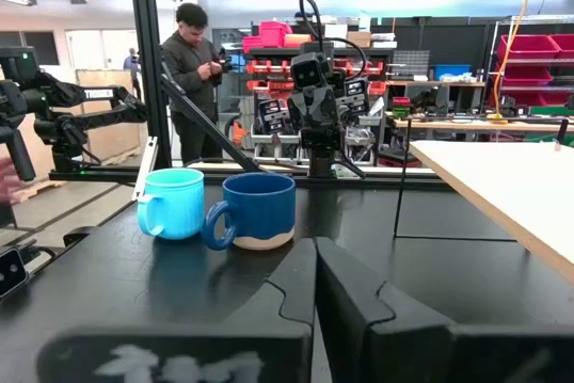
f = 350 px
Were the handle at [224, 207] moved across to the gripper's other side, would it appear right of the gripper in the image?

yes

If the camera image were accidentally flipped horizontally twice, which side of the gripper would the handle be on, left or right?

left

